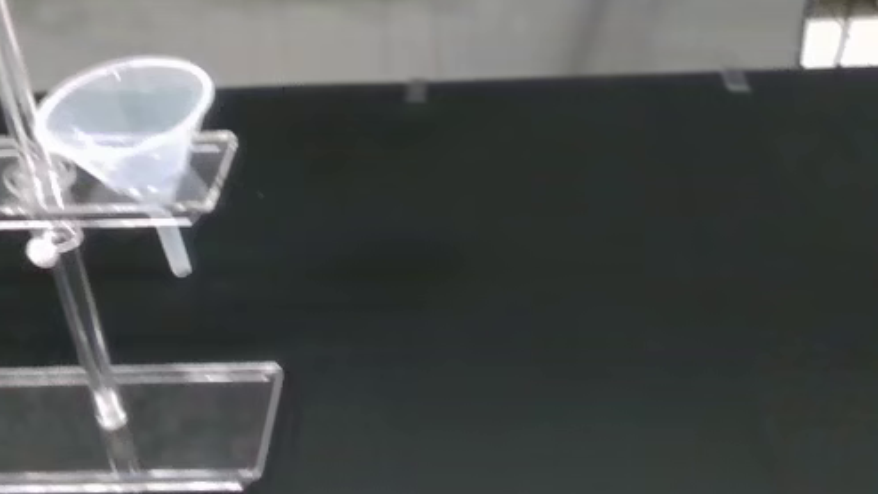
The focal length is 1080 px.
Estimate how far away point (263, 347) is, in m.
0.736
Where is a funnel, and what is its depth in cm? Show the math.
Location: (125, 127)
Endpoints: (66, 83), (193, 147)
Apparent size = √((193 - 66)² + (147 - 83)²) = 142 px
Real size ≈ 7.5 cm
Distance from the camera = focal length · real size / apparent size = 1080 · 7.5 / 142 = 57.0 cm
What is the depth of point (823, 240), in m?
0.801
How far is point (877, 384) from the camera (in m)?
0.673
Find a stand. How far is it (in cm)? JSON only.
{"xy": [64, 404], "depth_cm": 69.5}
